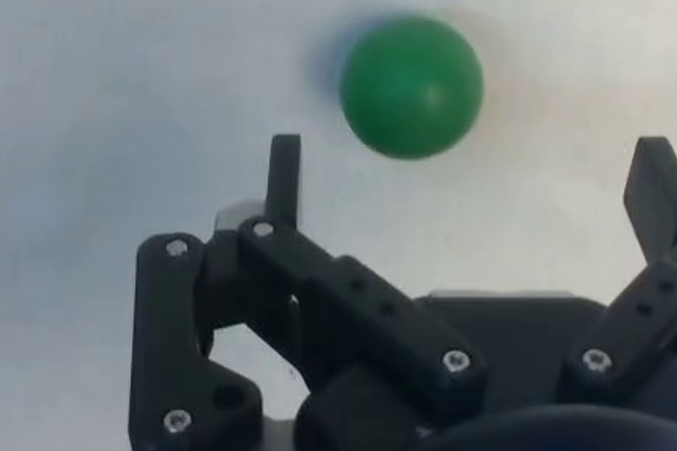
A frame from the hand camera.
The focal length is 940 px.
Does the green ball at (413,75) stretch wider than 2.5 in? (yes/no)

No.

